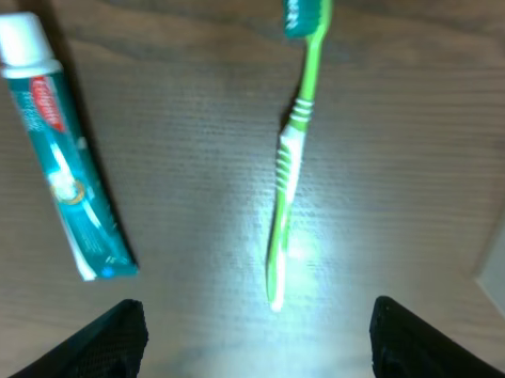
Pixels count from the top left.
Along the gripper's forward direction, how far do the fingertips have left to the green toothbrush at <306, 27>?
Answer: 9.0 centimetres or so.
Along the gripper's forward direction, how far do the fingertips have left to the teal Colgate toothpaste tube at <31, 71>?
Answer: 7.7 centimetres or so.
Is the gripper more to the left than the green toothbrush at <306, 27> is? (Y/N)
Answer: Y
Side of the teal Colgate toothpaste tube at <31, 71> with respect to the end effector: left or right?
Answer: Left!
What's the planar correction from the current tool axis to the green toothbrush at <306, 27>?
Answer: Move 2.5 centimetres right and 7.1 centimetres up.
